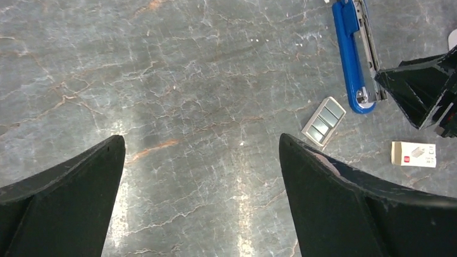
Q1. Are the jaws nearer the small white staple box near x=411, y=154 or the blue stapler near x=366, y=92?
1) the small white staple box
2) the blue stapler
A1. 2

